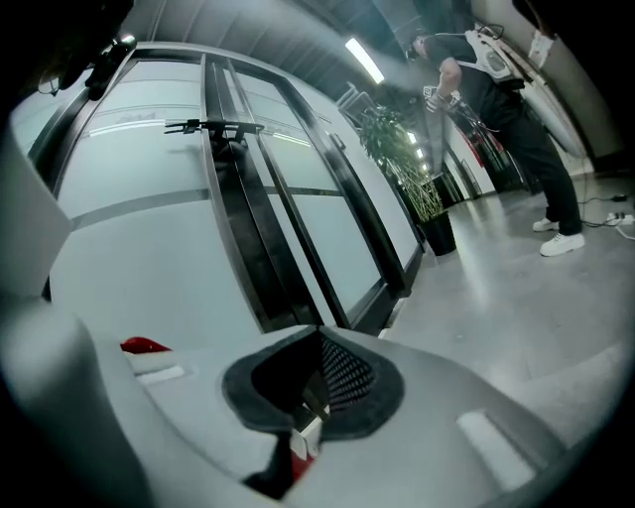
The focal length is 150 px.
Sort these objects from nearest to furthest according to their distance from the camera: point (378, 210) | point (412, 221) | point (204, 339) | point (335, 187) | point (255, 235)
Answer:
point (204, 339) < point (255, 235) < point (335, 187) < point (378, 210) < point (412, 221)

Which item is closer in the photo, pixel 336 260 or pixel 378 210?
pixel 336 260

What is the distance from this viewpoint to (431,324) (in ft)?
1.960

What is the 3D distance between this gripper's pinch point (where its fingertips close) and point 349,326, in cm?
47.0

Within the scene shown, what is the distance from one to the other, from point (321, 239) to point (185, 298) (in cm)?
57.3

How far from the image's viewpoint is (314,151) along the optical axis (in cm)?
97.7

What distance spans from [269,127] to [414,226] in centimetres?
202.2

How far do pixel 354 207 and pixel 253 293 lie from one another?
2.976 ft

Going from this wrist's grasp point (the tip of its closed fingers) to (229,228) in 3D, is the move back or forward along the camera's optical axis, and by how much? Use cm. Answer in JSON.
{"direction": "forward", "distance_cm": 24.4}

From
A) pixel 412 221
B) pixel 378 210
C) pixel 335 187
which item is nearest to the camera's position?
pixel 335 187

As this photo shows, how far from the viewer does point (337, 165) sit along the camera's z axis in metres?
1.038

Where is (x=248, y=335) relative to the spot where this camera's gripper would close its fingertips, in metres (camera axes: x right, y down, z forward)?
(-0.194, 0.184, 0.264)

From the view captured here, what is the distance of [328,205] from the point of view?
33.21 inches

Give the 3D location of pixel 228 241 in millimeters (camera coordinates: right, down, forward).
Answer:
(-226, -27, 340)

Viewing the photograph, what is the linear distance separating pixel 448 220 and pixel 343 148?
130.3 centimetres

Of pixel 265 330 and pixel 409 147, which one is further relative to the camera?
pixel 409 147

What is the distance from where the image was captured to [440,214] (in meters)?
1.247

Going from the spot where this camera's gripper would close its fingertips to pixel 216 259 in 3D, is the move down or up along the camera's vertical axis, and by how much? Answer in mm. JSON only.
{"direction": "up", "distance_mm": 33}

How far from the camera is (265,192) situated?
565mm

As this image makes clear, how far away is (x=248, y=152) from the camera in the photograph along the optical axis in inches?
22.56

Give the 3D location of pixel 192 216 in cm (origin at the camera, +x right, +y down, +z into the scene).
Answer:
(-38.5, -10.9, 37.1)

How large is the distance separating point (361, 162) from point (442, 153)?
15.857ft

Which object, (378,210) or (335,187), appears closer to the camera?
(335,187)

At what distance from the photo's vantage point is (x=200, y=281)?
1.114 feet

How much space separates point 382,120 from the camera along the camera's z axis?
1.174m

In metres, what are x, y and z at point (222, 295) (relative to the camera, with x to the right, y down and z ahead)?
(-0.268, 0.119, 0.366)

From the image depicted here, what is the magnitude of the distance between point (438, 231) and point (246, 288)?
1.737 metres
